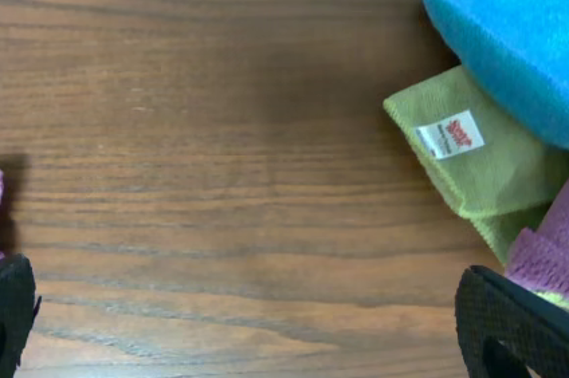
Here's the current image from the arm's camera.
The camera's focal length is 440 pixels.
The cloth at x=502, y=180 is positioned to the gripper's right.
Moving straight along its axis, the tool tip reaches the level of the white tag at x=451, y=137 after 5.8 inches.
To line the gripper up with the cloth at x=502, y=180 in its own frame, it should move 5.6 inches right and 1.9 inches down.
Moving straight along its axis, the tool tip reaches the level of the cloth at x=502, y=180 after 5.3 inches.
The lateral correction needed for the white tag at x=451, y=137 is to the right.
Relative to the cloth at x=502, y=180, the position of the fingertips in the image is lower.
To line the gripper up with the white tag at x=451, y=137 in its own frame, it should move 4.5 inches right and 1.1 inches down.
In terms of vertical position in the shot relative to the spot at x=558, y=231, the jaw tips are further down.
